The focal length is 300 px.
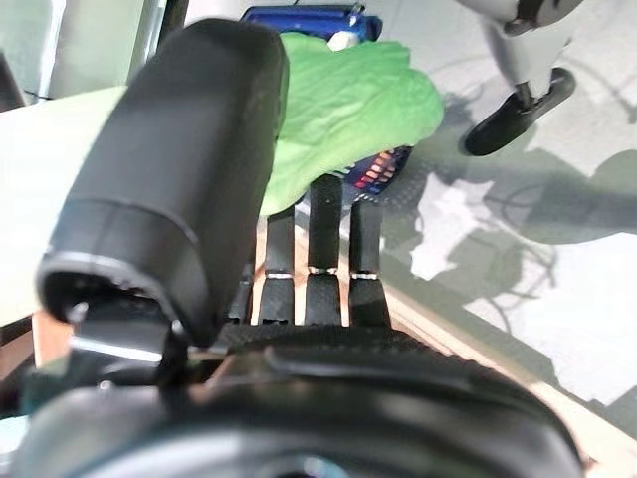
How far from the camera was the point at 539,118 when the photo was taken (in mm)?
577

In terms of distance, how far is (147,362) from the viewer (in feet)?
0.165

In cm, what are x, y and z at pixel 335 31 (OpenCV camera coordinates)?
(7.0, -34.0, 48.4)

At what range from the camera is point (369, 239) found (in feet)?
0.412

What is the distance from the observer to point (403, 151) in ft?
2.350

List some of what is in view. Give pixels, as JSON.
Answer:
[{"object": "green leaves", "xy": [348, 111]}]

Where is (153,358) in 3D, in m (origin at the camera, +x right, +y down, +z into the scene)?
(-0.023, 0.020, 0.050)

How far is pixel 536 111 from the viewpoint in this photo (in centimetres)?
56.9

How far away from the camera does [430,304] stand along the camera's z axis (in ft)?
2.187

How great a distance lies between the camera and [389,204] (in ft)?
2.522

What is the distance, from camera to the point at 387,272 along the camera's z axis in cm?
74.5
